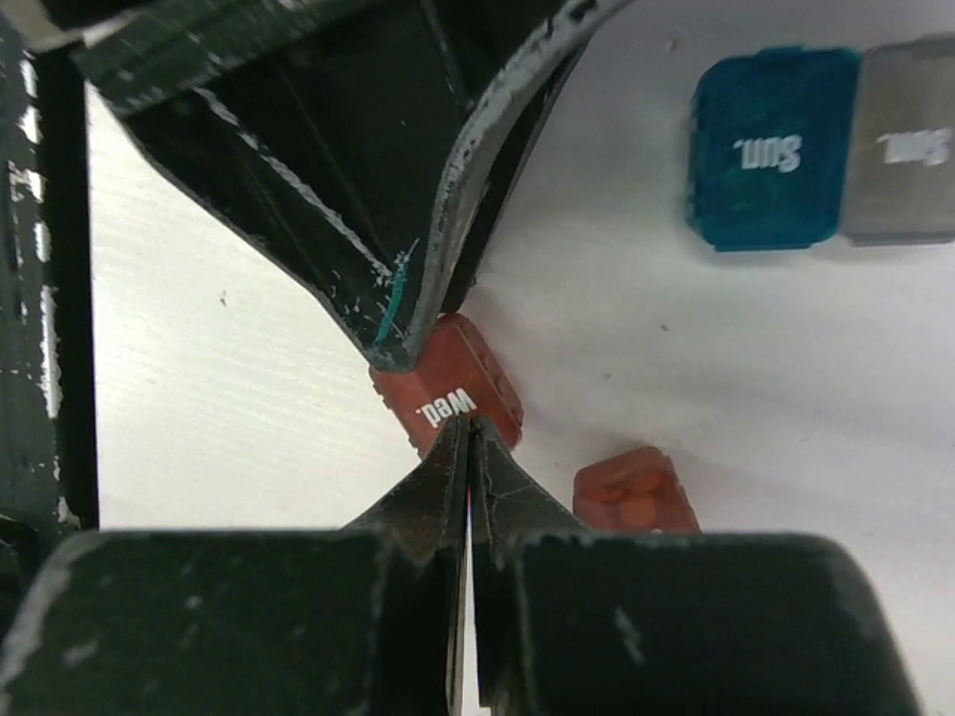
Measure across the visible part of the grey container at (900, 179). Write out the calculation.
Actual span ≈ 3.8 cm
Edges: (897, 45), (897, 242)
Span in the image = 242 - 45 = 197 px
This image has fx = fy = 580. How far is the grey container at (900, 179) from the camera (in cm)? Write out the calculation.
Distance = focal length × actual span / span in the image = 580 × 3.8 / 197 = 11.2 cm
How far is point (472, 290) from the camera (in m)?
0.163
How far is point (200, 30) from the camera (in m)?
0.074
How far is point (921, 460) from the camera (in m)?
0.161
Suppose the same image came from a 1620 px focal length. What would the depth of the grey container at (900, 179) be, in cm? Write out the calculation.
Distance = focal length × actual span / span in the image = 1620 × 3.8 / 197 = 31.2 cm
